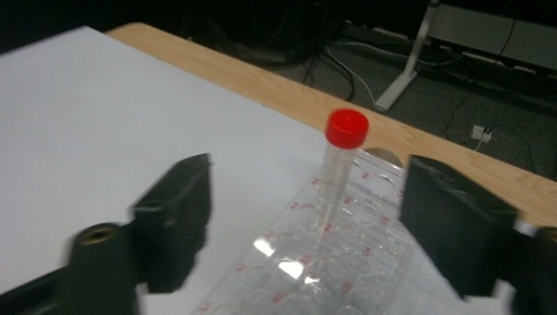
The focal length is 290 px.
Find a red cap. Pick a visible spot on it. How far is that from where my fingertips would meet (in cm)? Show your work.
Where the fingertips would meet: pixel (300, 173), depth ≈ 11.2 cm
Red cap: pixel (347, 125), depth ≈ 14.1 cm
Forward = object depth − fingertip depth = 14.1 − 11.2 = 2.9 cm
Right of the fingertips ≈ 2.5 cm
Down from the fingertips ≈ -2.2 cm
Straight-line distance = √(forward² + right² + down²) = √(2.9² + 2.5² + (-2.2)²) = 4.4 cm
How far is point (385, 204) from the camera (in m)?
0.177
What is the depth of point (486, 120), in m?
1.364
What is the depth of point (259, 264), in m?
0.151
